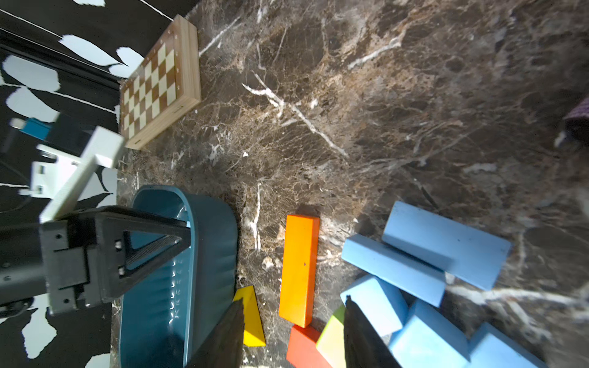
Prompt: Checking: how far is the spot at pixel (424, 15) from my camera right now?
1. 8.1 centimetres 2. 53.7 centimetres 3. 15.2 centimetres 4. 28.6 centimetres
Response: 3

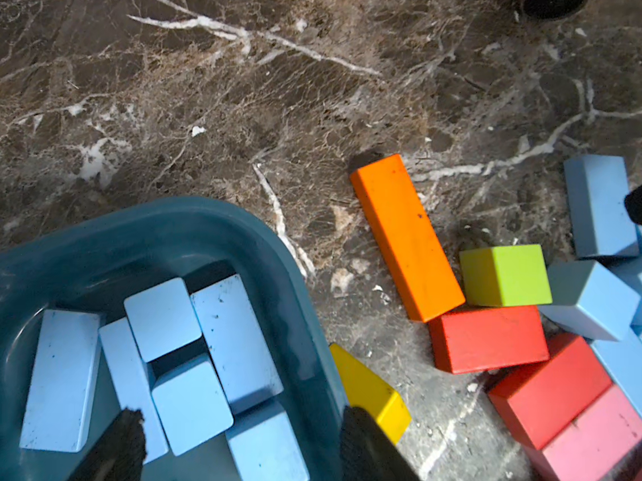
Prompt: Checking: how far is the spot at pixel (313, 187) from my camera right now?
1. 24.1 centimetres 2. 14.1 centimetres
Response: 1

